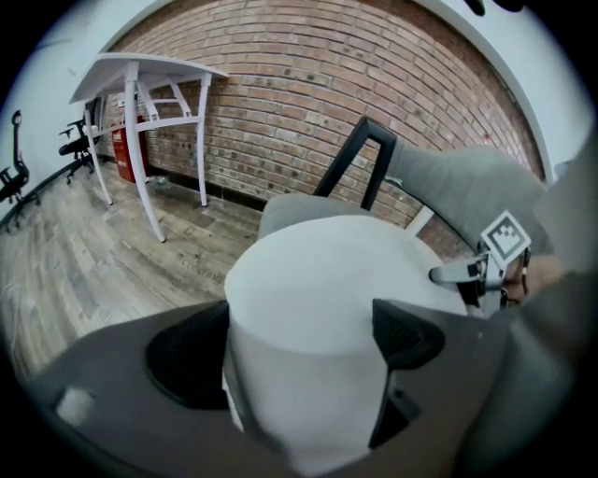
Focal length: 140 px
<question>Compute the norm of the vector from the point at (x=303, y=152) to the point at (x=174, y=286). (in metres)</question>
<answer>Around 0.837m, point to point.</answer>
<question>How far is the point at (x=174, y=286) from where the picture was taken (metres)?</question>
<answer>The camera is 0.438m from the point at (x=174, y=286).</answer>
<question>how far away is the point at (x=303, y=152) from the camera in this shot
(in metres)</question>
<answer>0.646m from the camera.</answer>
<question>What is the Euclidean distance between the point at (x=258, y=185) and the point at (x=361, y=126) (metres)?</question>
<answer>It comes to 0.694m.</answer>
